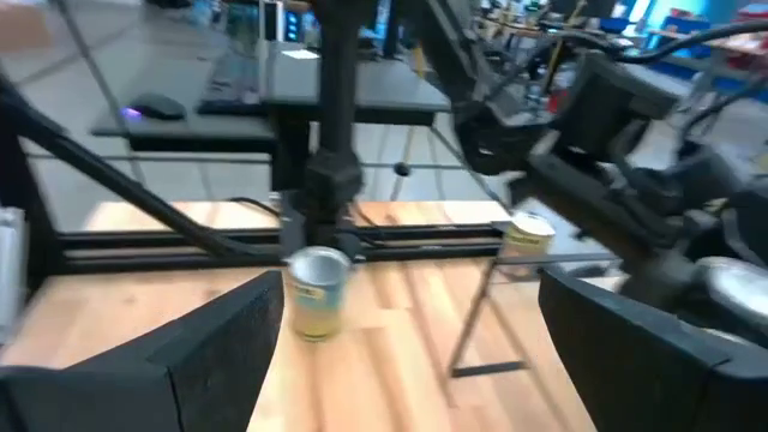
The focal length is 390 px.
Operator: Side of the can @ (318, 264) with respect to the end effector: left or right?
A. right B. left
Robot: B.
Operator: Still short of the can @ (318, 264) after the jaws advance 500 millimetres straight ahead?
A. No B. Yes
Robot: A.
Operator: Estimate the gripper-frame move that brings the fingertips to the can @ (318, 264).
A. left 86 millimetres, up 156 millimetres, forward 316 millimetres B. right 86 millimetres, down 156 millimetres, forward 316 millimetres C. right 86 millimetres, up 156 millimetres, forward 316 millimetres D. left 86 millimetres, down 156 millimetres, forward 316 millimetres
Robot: D.
